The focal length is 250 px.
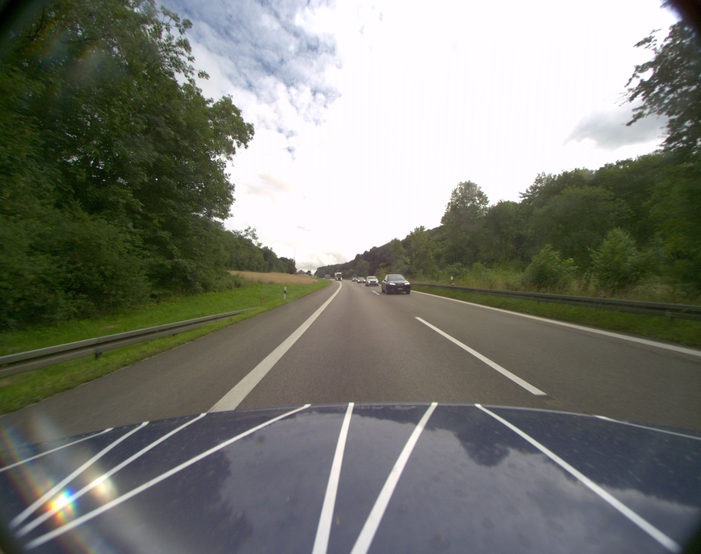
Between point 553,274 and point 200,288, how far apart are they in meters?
20.5

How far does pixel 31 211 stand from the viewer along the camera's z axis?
21.0 feet

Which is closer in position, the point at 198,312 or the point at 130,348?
the point at 130,348

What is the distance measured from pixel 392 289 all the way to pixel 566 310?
50.5ft

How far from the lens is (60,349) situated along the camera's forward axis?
6321 millimetres

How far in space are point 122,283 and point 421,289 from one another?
20.9 m

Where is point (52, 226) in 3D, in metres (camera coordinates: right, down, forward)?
(-9.29, -1.64, 7.63)

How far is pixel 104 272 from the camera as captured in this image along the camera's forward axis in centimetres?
898

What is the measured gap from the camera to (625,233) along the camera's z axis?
19812mm

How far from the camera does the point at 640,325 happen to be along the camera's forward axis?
6002 mm

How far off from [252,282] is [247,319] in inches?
671

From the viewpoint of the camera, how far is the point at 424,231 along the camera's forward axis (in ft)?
245

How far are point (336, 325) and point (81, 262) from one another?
8.67m

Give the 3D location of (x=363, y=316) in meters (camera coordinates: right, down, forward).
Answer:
(0.48, 1.53, 10.22)

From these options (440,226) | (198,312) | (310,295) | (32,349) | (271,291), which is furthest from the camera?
(440,226)

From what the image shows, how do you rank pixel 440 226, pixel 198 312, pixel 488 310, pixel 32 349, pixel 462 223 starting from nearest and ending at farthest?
pixel 32 349 < pixel 488 310 < pixel 198 312 < pixel 462 223 < pixel 440 226

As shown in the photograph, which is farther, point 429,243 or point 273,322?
point 429,243

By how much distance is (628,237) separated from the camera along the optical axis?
19596mm

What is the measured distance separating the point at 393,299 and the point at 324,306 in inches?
202

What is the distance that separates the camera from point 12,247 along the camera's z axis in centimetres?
569

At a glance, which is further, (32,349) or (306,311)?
(306,311)

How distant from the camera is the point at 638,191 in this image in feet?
99.0

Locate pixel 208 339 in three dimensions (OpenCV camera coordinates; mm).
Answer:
(-4109, 1698, 7044)
